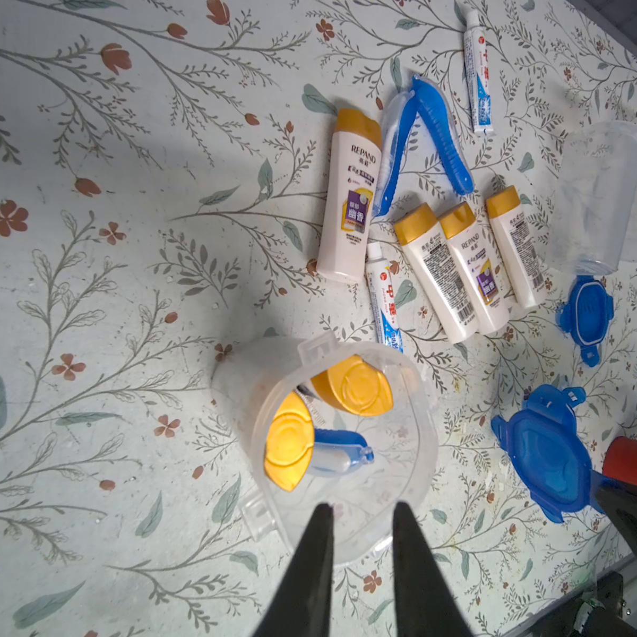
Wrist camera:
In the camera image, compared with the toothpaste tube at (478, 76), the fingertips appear lower.
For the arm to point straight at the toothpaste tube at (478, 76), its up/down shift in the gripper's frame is 12.8 cm up.
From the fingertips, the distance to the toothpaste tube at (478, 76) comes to 38.4 cm.
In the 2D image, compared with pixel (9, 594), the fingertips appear higher.
